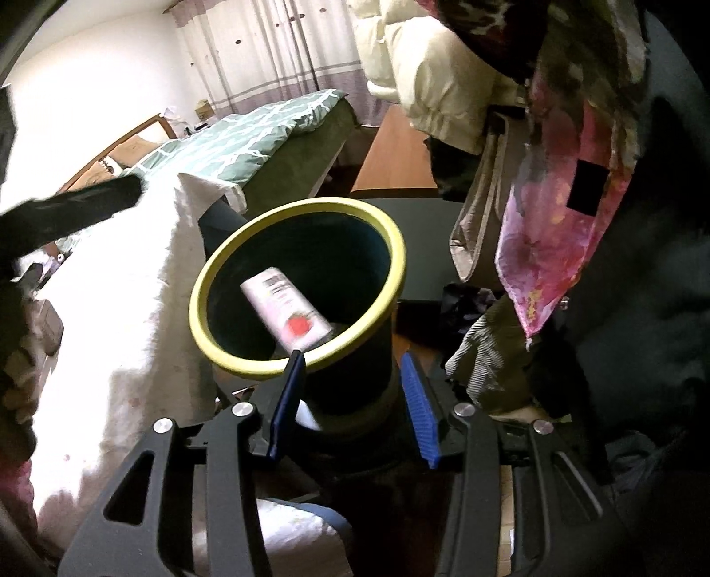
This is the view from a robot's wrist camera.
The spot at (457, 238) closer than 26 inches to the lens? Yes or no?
Yes
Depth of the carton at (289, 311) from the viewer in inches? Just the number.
11.7
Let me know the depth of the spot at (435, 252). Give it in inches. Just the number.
24.2
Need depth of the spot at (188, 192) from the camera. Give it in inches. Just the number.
16.7
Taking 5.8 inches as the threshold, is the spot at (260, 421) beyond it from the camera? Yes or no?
No
